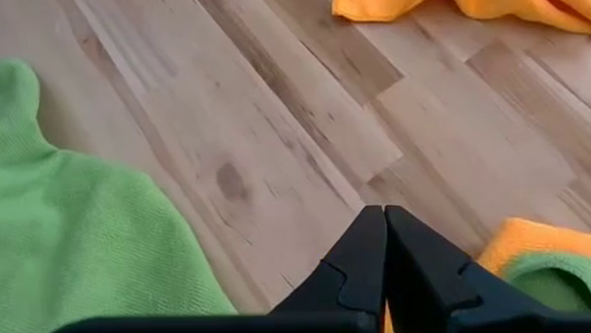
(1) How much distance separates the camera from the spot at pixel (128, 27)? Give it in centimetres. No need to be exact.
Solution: 39 cm
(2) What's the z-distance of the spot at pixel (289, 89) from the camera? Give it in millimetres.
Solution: 341 mm
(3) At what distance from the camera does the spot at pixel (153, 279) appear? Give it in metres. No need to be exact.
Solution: 0.28 m
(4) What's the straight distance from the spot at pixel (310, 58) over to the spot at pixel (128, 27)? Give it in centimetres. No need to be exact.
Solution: 16 cm
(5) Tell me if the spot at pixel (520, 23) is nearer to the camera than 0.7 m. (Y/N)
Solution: Y
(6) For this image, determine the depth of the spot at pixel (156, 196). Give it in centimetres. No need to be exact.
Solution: 31 cm
